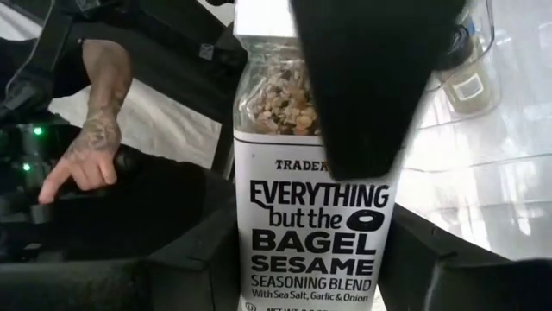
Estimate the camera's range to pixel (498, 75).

Roughly 35.4 centimeters.

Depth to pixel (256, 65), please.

Roughly 6.8 centimeters.

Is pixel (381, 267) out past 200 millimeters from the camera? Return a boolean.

False

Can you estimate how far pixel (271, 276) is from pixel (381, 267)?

Roughly 3.3 centimeters.

